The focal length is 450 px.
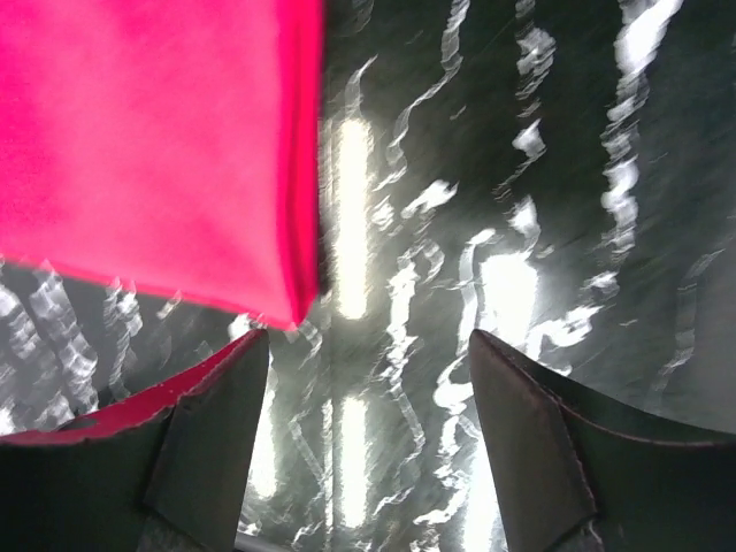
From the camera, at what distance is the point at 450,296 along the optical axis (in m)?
0.225

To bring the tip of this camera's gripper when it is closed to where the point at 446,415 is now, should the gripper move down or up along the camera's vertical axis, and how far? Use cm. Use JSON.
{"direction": "down", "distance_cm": 5.7}

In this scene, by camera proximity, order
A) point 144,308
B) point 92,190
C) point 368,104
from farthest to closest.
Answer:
1. point 144,308
2. point 92,190
3. point 368,104

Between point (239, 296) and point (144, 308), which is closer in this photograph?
point (239, 296)

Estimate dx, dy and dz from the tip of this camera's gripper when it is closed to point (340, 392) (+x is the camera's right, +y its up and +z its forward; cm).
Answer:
(-1.7, -4.8, 12.4)

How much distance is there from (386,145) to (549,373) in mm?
135

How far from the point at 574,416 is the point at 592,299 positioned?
14.2cm

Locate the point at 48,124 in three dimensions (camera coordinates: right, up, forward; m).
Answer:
(-0.178, 0.086, 0.245)

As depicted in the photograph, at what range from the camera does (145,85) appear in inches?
8.52

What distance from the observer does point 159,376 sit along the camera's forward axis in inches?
12.68

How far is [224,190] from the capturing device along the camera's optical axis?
220 millimetres

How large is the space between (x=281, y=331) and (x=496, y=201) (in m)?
0.145

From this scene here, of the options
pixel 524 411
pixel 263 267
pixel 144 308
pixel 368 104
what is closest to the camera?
pixel 524 411

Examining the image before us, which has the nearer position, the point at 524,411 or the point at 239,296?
the point at 524,411

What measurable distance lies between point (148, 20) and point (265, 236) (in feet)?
0.370

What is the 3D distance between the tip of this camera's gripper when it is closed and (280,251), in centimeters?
8.5

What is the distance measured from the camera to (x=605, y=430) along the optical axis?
0.221 feet

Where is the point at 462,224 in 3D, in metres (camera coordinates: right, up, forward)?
(0.042, 0.026, 0.209)

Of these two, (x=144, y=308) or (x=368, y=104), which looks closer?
(x=368, y=104)

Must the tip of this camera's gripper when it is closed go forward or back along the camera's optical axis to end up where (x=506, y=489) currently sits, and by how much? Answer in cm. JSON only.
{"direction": "back", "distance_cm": 4.5}

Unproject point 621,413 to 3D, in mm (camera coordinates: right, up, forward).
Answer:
(45, -24, 80)

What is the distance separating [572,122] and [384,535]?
0.285m

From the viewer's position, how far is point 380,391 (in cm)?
26.3

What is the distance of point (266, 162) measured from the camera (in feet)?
0.675

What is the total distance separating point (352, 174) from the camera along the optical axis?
21.6 centimetres

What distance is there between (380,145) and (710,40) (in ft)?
0.416

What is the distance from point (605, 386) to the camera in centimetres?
21.8
